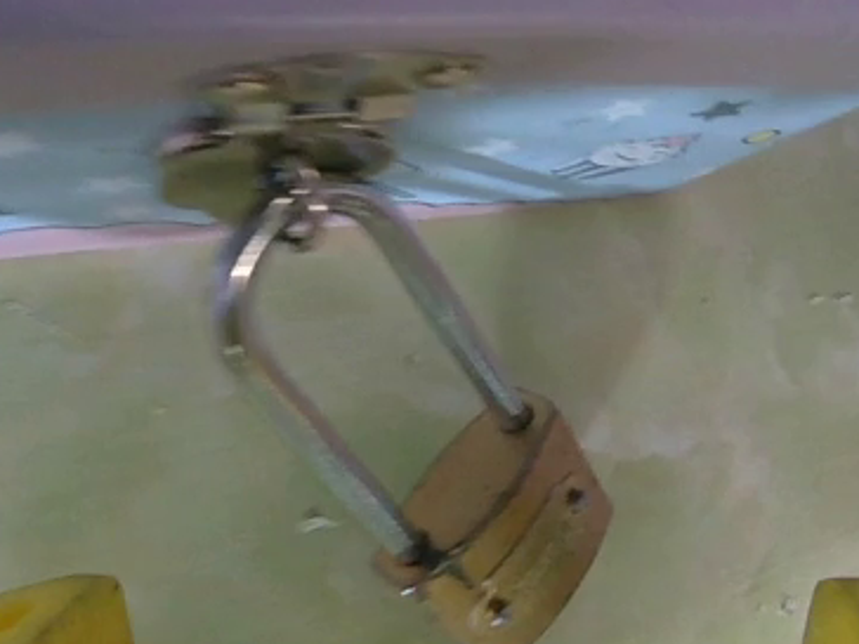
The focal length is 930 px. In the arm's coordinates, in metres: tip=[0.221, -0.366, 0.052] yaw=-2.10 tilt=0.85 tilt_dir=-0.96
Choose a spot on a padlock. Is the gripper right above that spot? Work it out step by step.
Padlock: pixel (501, 527)
Where the gripper would land: (404, 558)
Gap right in the image: about 0.011 m
Gap up in the image: about 0.003 m
Image right, in the arm's axes = (cos(yaw), sin(yaw)) = (cos(-2.10), sin(-2.10)) = (-0.505, -0.863)
Image up, in the arm's axes = (-sin(yaw), cos(yaw)) = (0.863, -0.505)
Move = gap right * image right + gap up * image up = 0.011 * (-0.505, -0.863) + 0.003 * (0.863, -0.505) = (-0.003, -0.011) m
Target = tip + move = (0.221, -0.366) + (-0.003, -0.011) = (0.218, -0.377) m
Length of the move = sqrt((-0.003)^2 + (-0.011)^2) = 0.011 m
Lined up (within 0.02 m)? 0.011 < 0.02, so yes
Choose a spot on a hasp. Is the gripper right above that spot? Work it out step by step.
Hasp: pixel (293, 114)
Where the gripper would land: (404, 558)
Gap right in the image: about -0.026 m
Gap up in the image: about 0.036 m
Image right, in the arm's axes = (cos(yaw), sin(yaw)) = (cos(-2.10), sin(-2.10)) = (-0.505, -0.863)
Image up, in the arm's axes = (-sin(yaw), cos(yaw)) = (0.863, -0.505)
Move = gap right * image right + gap up * image up = -0.026 * (-0.505, -0.863) + 0.036 * (0.863, -0.505) = (0.044, 0.004) m
Target = tip + move = (0.221, -0.366) + (0.044, 0.004) = (0.265, -0.362) m
Length of the move = sqrt(0.044^2 + 0.004^2) = 0.044 m
Lined up (within 0.02 m)? 0.044 >= 0.02, so no
